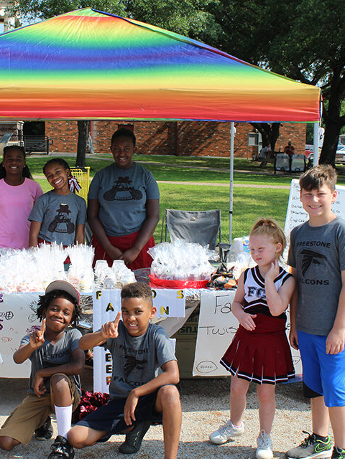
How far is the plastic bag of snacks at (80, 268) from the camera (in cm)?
439.8
